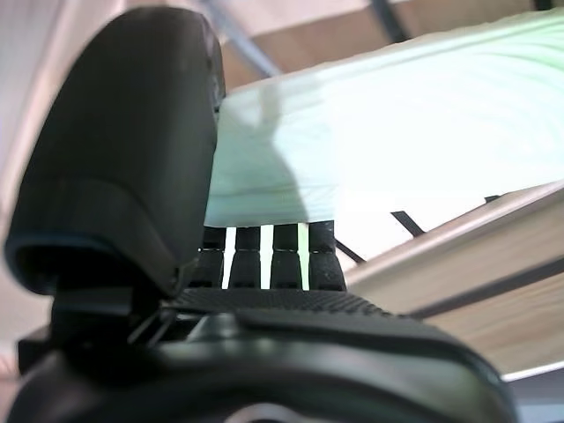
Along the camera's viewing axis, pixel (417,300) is 290 mm out.
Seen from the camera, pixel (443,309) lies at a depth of 271 mm.
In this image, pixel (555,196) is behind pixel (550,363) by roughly 39 mm.
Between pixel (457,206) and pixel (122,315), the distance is 330 mm.
